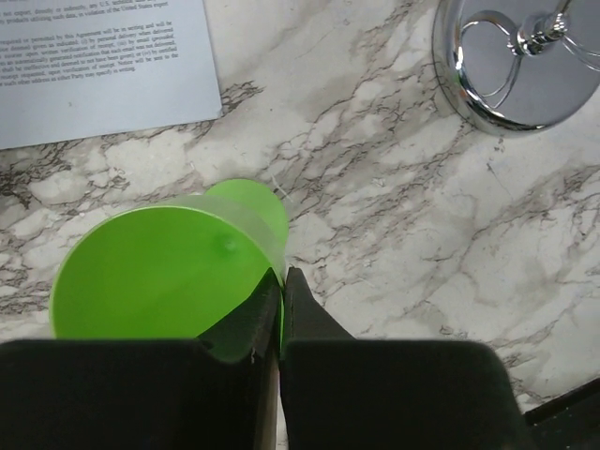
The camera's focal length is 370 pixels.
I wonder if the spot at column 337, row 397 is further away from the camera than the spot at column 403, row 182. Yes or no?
No.
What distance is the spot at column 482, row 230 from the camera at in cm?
32.3 cm.
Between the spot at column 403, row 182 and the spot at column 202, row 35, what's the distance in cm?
19.0 cm.
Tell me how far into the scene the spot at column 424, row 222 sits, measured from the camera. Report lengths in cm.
31.4 cm.
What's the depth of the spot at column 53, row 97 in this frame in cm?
25.6 cm.
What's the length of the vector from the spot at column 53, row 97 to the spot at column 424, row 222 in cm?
29.8 cm.
